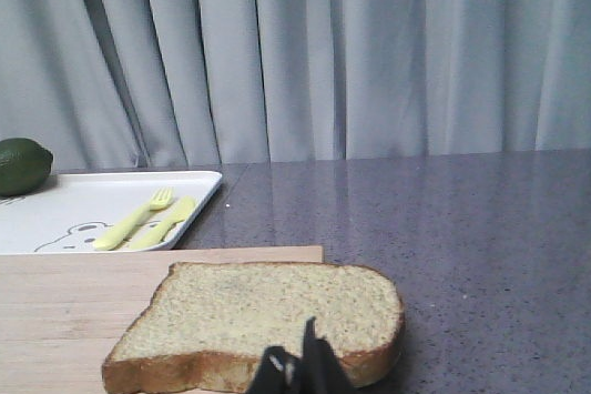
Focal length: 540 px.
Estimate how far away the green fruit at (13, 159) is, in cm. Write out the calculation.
True span ~ 6.7 cm
Endpoints: (13, 138), (13, 195)
Span in the image = 195 - 138 = 57 px
Depth = focal length * true span / span in the image = 540 * 6.7 / 57 = 63.5 cm
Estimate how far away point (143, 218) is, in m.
0.547
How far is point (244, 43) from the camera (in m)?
0.719
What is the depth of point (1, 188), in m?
0.633
